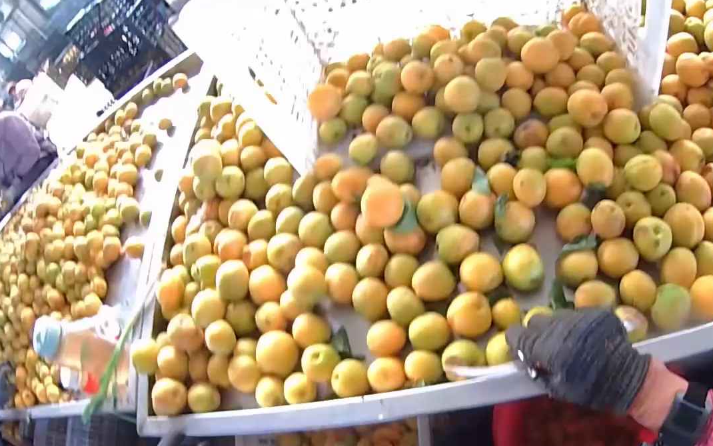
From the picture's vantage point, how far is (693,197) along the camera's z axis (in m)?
0.353

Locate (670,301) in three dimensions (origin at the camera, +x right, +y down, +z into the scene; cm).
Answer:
(30.9, 6.7, 31.5)

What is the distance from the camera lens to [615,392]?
262 millimetres

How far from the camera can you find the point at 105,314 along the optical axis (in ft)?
2.337

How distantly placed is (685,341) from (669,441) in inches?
3.79

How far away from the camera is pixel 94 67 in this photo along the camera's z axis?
201.5cm

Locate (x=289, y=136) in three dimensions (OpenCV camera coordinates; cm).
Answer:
(-9.9, -12.8, 58.8)

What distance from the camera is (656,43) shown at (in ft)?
1.230

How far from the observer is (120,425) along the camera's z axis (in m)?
1.118

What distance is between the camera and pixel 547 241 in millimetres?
455

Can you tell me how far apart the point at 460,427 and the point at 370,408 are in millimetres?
201

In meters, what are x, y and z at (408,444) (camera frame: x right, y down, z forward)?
(0.072, 0.338, 0.561)

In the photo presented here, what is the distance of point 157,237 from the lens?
0.703m

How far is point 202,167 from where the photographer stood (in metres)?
0.632
